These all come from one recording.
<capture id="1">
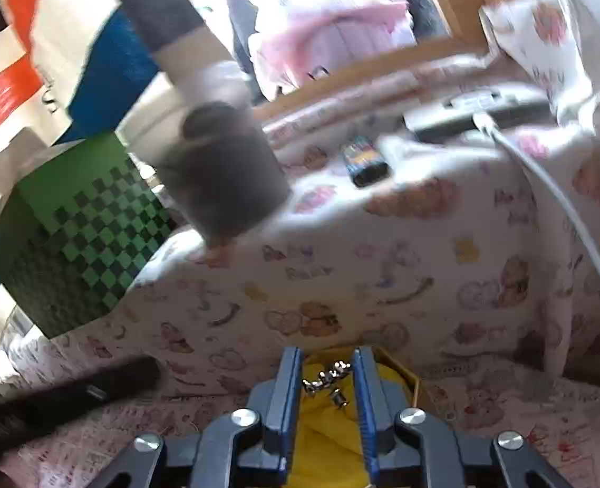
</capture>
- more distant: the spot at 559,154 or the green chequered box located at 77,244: The green chequered box located at 77,244
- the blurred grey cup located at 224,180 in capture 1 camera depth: 198 millimeters
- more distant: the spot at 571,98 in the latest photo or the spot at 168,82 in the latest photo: The spot at 168,82 in the latest photo
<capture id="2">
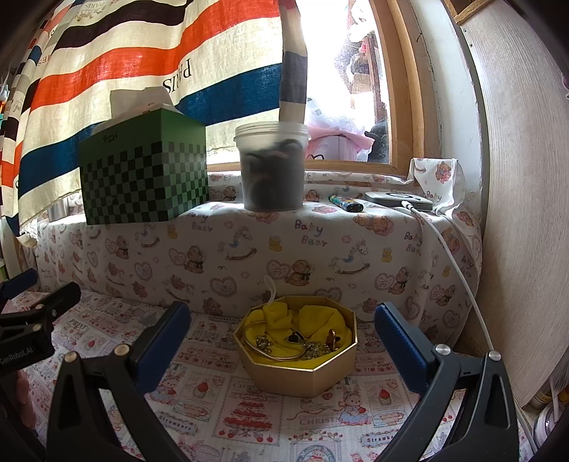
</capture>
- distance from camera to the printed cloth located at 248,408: 147 millimeters
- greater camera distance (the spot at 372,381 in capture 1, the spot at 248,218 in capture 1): The spot at 248,218 in capture 1
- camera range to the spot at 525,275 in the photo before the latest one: 163 millimeters
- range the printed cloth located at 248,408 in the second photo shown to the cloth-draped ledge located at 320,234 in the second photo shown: 189 millimeters
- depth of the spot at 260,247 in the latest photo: 250 millimeters
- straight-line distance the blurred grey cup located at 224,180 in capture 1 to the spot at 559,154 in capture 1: 192 millimeters
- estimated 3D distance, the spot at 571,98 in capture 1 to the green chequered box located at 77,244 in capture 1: 357 millimeters
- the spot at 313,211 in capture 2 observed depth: 246 millimeters
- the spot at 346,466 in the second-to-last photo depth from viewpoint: 161 millimeters
